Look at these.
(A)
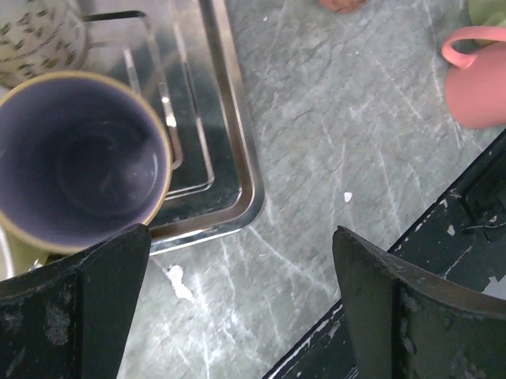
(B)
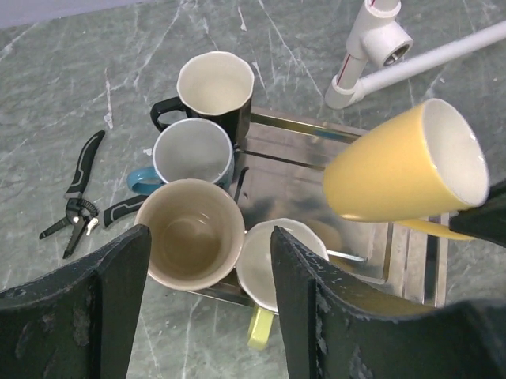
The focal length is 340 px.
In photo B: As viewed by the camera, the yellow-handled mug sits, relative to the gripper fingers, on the right.
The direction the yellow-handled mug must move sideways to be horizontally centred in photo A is right.
